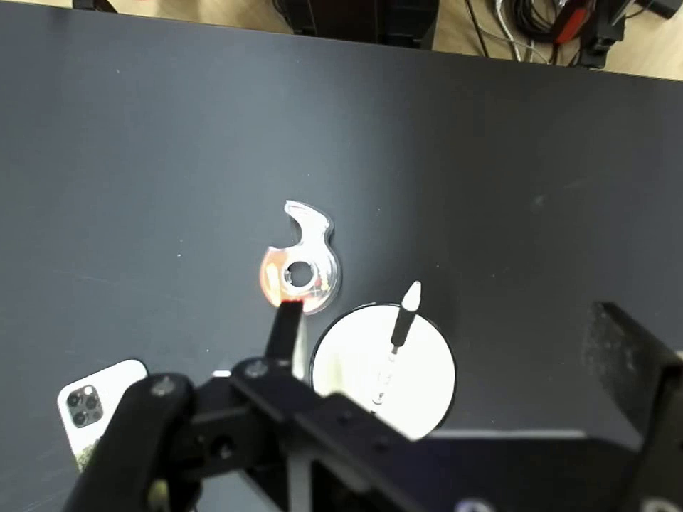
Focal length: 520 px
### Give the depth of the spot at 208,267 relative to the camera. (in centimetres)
Roughly 44.9 cm from the viewpoint.

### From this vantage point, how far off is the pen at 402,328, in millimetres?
It's 345 mm away.

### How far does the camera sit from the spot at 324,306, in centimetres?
About 42.7 cm.

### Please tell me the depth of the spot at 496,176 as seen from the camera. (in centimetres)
Approximately 44.0 cm.

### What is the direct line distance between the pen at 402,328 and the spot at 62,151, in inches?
Around 13.7 in.

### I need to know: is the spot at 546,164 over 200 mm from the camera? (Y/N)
Y.

